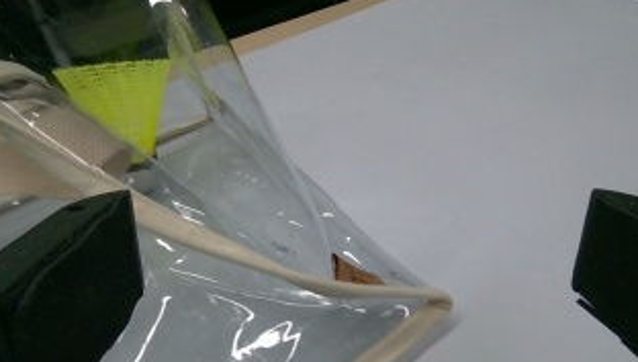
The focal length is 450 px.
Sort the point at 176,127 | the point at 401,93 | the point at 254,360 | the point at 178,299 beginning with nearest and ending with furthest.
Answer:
the point at 254,360 < the point at 178,299 < the point at 176,127 < the point at 401,93

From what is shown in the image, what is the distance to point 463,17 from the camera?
50.0 centimetres

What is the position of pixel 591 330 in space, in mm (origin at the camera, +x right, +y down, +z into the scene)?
(121, 66, 191)

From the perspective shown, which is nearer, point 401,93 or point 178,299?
point 178,299

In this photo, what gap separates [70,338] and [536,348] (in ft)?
0.603

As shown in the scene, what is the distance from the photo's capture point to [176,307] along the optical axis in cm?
21.3

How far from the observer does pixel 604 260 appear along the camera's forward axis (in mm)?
81

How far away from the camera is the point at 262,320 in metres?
0.204

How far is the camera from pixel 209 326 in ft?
0.664

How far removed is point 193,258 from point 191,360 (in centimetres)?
5.9

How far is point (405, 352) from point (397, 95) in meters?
0.234

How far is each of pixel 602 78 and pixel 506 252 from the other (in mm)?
236

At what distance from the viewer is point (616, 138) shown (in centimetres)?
30.5

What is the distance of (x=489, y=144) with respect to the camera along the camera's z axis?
1.008 ft

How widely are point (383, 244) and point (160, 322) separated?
4.68 inches

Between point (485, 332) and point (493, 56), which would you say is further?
point (493, 56)

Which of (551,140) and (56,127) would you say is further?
(551,140)

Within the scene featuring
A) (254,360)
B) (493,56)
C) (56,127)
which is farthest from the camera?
(493,56)

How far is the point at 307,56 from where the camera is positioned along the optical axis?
442 millimetres

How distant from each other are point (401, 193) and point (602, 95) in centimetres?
20.6

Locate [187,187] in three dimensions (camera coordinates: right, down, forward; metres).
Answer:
(-0.085, 0.004, 0.288)

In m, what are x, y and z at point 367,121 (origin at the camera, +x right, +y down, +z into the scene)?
(0.037, -0.045, 0.341)

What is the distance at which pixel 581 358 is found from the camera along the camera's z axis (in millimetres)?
181
